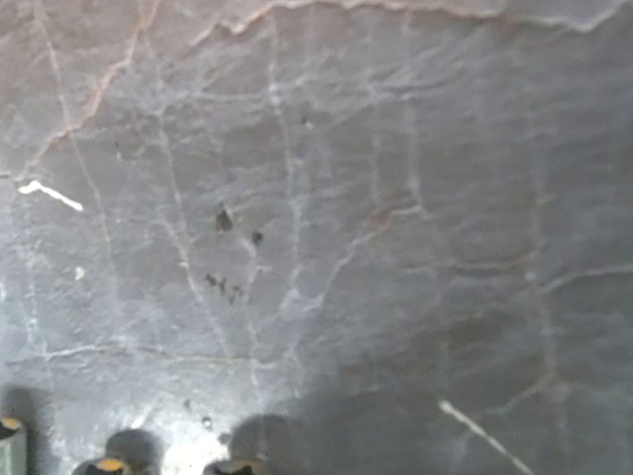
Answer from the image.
Question: Find the depth of the table at [572, 200]. Use cm. Write numbers in words.
Answer: Eight centimetres

Question: How far off is the point at [155, 231] from whoever took this picture? Use cm. Write numbers in words.
Answer: Ten centimetres

Question: What distance is the point at [145, 177] from the camera at? Use cm. Write numbers in words.
Answer: Nine centimetres

Question: Where along the depth axis is the point at [277, 394], counting from the camera? Use cm. Write numbers in words.
Answer: Nine centimetres

Question: In this picture, how far from the camera is the point at [208, 309]? Use cm. Write numbers in words.
Answer: Nine centimetres

Question: Range to the point at [74, 216]? Use cm. Write numbers in words.
Answer: Ten centimetres

Question: How far away from the viewer does the point at [363, 429] sit? Use cm. Write numbers in words.
Answer: Nine centimetres

